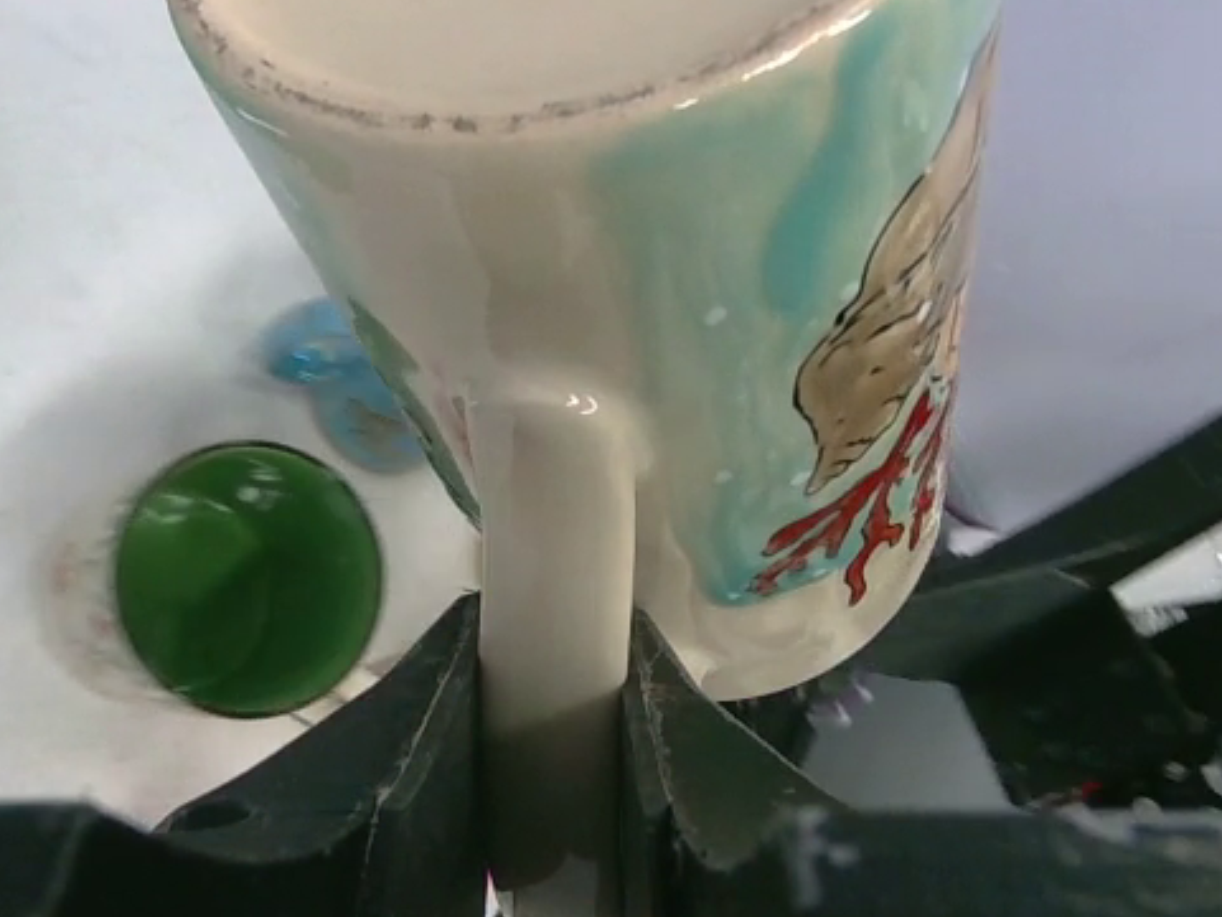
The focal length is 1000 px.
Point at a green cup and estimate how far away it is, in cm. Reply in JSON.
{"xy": [250, 575], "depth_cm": 44.8}
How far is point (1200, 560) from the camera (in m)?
0.234
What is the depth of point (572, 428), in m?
0.113
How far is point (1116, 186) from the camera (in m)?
0.685
